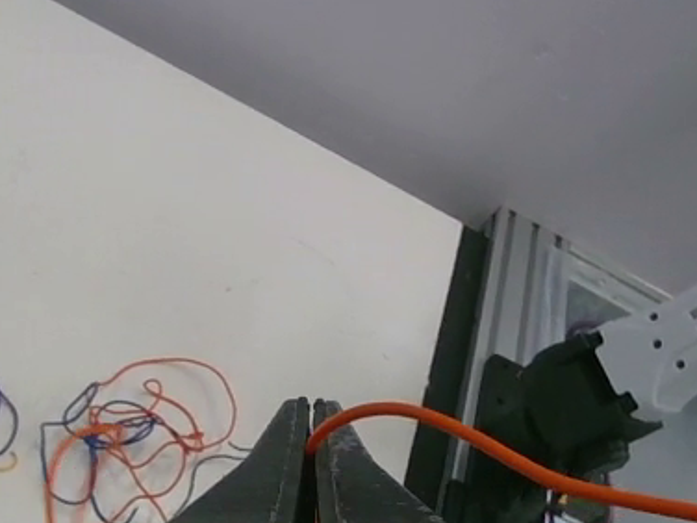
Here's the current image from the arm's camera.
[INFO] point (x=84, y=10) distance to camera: 76 cm
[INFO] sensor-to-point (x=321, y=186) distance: 70 cm
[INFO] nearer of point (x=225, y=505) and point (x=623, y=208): point (x=225, y=505)
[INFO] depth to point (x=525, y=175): 78 cm
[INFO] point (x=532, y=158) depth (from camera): 76 cm
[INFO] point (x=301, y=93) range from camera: 77 cm
